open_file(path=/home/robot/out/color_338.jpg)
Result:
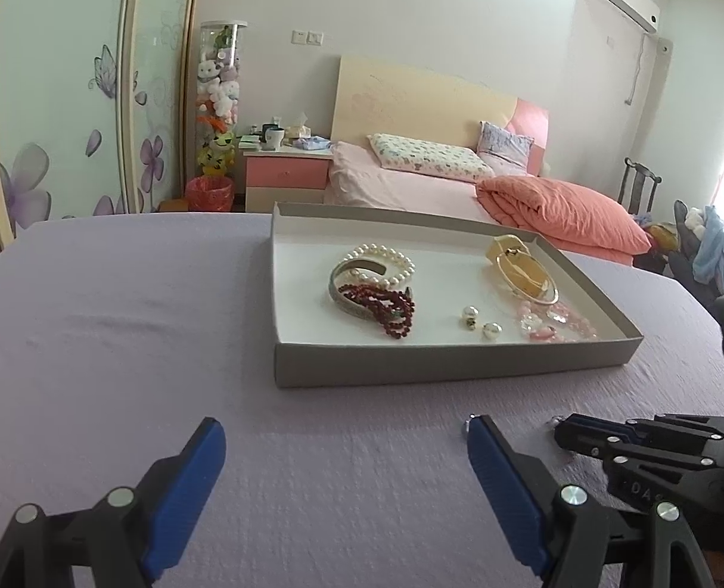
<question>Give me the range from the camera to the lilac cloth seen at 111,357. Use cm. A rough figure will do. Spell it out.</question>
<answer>Twenty centimetres.</answer>
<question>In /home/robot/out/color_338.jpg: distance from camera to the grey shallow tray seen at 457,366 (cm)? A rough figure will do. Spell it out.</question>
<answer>Twenty-two centimetres.</answer>
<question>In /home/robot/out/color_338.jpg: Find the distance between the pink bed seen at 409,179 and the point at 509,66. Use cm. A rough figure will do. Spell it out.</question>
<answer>One hundred twenty-nine centimetres.</answer>
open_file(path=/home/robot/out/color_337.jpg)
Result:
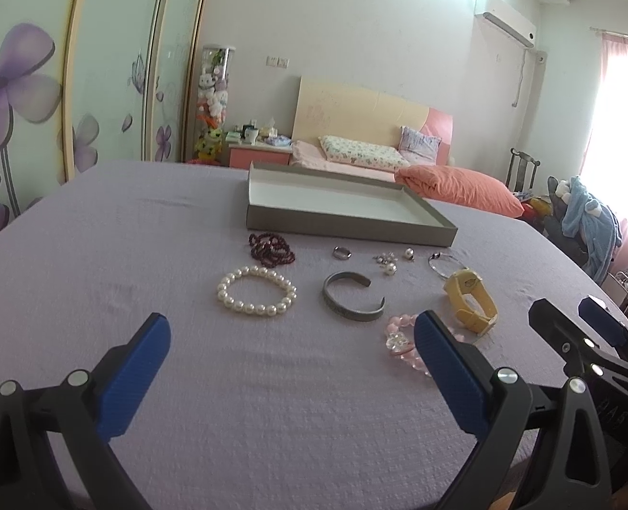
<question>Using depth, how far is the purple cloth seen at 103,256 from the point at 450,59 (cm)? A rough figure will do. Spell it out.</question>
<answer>Three hundred two centimetres.</answer>
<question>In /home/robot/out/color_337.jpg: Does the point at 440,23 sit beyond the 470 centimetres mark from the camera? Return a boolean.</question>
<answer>False</answer>
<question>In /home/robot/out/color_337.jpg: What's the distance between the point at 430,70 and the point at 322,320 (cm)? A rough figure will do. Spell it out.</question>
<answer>Two hundred seventy-seven centimetres.</answer>
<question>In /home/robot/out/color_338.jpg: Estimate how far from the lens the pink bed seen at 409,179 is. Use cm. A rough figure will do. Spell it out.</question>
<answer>One hundred seventy-one centimetres.</answer>
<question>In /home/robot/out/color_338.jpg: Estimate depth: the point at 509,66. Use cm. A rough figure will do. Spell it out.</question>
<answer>One hundred ninety-eight centimetres.</answer>
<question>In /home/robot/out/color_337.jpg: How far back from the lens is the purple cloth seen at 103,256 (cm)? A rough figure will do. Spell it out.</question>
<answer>Twenty-six centimetres.</answer>
